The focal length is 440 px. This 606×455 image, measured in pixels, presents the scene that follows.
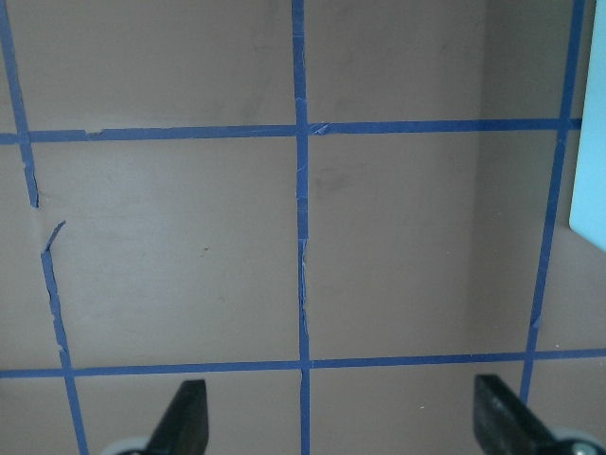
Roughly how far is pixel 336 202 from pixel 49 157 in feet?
0.859

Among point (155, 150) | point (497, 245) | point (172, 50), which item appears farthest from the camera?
point (497, 245)

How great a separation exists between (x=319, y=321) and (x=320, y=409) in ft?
0.352

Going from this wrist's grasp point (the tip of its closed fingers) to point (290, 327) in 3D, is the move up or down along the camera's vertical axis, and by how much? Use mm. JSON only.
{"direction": "down", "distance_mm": 44}

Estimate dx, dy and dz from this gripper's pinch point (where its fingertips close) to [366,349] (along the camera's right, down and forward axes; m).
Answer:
(0.053, 0.069, 0.300)

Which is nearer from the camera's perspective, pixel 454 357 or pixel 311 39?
pixel 311 39

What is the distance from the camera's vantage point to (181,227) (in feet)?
1.365

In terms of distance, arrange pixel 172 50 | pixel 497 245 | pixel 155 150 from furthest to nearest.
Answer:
1. pixel 497 245
2. pixel 155 150
3. pixel 172 50

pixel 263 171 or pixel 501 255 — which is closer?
pixel 263 171

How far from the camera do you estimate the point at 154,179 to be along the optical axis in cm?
40.2

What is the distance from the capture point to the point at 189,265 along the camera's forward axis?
428mm

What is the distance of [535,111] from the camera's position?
15.50 inches

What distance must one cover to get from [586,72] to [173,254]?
0.409 m

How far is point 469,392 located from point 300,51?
39.1 centimetres

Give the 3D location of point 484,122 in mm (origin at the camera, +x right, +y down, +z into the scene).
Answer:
(161, -94, 396)

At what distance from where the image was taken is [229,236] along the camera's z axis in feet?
1.379

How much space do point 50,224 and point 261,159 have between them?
0.208 m

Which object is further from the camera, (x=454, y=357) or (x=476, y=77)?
(x=454, y=357)

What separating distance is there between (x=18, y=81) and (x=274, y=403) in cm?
39.3

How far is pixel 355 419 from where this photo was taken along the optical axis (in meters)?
0.486

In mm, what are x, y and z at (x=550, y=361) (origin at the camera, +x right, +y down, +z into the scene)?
(263, 144, 471)

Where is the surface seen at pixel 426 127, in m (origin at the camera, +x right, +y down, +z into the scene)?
(0.109, -0.090, 0.395)

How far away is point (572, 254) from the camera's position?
1.428 ft

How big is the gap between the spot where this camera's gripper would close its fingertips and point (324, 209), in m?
0.265

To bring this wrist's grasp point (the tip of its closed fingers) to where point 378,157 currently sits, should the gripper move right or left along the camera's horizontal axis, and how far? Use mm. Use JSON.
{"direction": "right", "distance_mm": 55}

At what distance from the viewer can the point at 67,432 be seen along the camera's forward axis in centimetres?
48.0

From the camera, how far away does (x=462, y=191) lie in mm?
414
